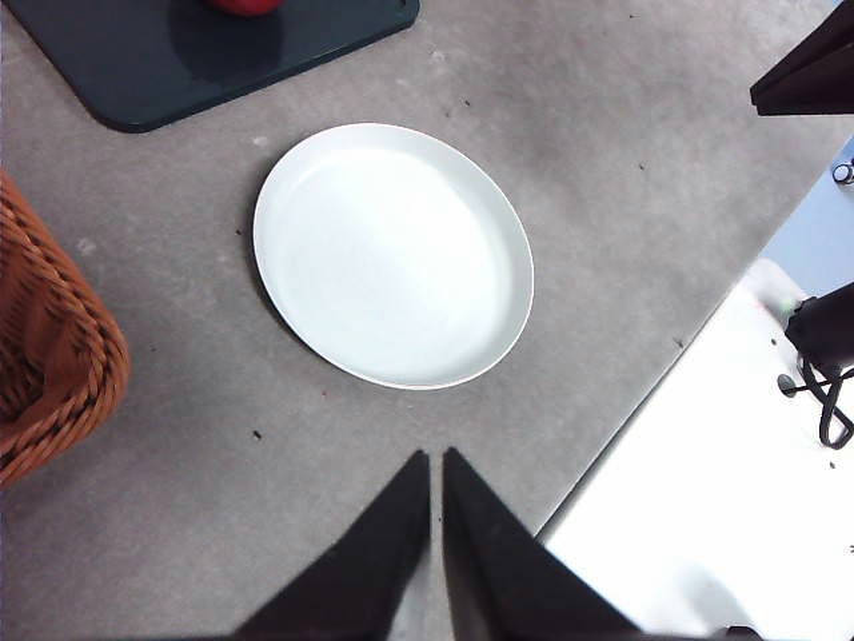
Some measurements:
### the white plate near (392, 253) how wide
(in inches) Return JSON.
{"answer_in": 7.4}

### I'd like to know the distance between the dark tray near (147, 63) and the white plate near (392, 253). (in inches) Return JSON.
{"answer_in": 7.5}

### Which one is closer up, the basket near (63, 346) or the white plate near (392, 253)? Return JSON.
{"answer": "basket"}

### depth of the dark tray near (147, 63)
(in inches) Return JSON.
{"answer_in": 14.9}

